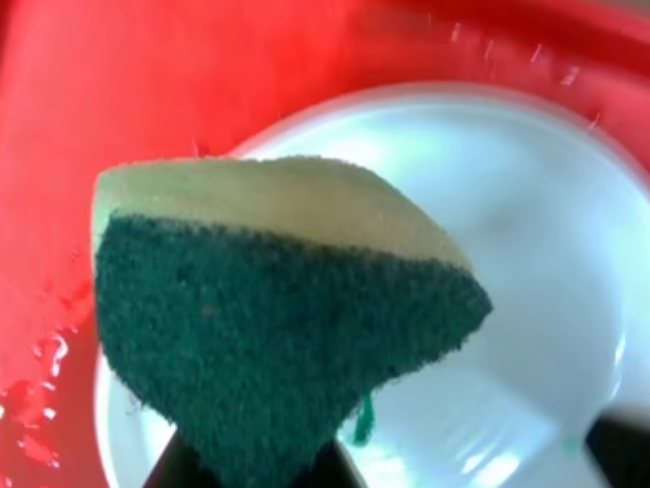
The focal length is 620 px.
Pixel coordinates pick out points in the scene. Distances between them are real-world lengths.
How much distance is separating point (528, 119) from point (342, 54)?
0.057m

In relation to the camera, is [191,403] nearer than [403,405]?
Yes

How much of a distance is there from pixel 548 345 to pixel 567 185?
2.23 inches

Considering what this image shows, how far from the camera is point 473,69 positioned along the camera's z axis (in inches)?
7.36

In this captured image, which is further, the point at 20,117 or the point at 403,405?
the point at 403,405

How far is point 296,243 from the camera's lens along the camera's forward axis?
0.218ft

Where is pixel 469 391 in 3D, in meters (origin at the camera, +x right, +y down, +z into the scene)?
(0.048, 0.050, 0.219)

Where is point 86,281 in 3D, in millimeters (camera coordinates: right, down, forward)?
(-72, 11, 180)

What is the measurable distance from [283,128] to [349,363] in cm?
11.9

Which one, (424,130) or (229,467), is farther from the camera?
(424,130)

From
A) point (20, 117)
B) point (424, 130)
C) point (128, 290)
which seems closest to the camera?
point (128, 290)

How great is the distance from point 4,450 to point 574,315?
192mm

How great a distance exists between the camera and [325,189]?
78 mm

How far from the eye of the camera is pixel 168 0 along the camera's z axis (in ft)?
0.528

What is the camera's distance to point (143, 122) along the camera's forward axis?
170 mm

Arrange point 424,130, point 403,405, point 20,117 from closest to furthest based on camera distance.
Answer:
point 20,117
point 424,130
point 403,405

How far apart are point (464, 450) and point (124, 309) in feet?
0.607

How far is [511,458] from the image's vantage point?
231mm

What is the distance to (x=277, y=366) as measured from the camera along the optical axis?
68 mm

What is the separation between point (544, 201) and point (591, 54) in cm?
4.6

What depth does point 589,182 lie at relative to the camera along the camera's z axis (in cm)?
19.9

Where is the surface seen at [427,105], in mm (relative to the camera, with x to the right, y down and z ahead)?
(29, -40, 179)

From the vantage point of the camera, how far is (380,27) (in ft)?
0.580
